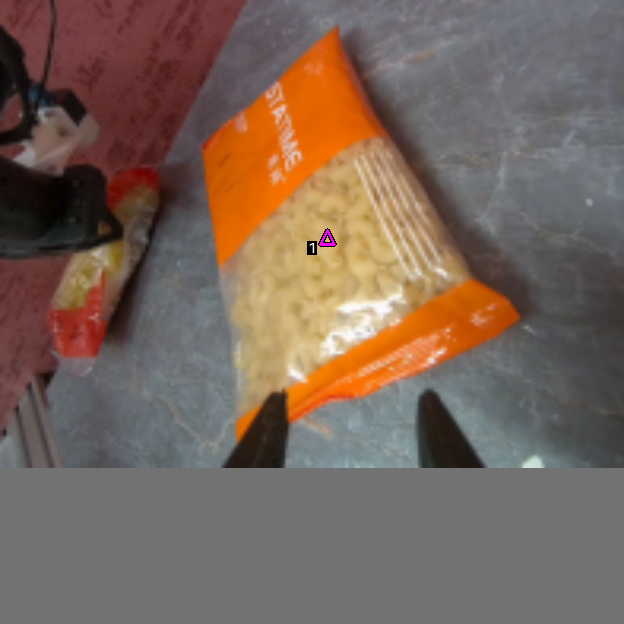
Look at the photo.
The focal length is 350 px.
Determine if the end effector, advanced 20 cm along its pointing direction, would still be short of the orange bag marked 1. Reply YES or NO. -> NO
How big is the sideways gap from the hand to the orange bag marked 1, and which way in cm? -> 0.9 cm left
